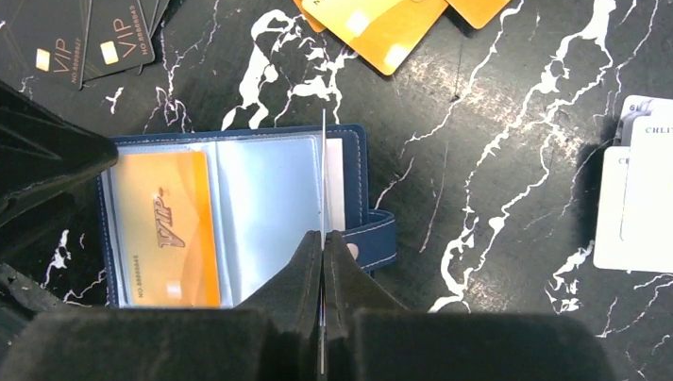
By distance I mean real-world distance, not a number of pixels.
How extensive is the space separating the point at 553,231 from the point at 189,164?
184mm

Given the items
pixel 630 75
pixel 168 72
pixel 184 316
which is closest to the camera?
pixel 184 316

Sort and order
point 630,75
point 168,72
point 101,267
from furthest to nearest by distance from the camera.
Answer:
point 101,267 → point 168,72 → point 630,75

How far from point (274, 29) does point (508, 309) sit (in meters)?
0.183

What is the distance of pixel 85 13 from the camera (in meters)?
0.217

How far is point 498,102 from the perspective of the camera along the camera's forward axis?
7.58 inches

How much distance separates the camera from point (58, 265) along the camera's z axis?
0.248 metres

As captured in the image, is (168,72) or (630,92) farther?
(168,72)

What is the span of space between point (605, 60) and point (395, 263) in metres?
0.134

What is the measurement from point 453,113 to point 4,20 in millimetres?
257

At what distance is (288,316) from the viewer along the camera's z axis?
75mm

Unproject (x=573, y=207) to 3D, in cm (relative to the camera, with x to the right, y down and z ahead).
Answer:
(11.2, 0.8, 19.4)

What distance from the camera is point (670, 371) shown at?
0.198m

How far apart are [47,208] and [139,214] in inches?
1.76

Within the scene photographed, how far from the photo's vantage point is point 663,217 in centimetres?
17.4

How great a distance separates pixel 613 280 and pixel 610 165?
2.33 inches

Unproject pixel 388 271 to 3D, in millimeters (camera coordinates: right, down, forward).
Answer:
(27, 42, 214)

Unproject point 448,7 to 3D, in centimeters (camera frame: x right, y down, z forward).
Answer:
(5.2, -8.5, 19.0)

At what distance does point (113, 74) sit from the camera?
223mm

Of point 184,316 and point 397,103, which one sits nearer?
point 184,316

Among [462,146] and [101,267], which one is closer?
[462,146]

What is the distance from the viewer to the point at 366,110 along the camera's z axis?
203 millimetres

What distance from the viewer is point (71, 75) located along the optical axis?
0.742ft
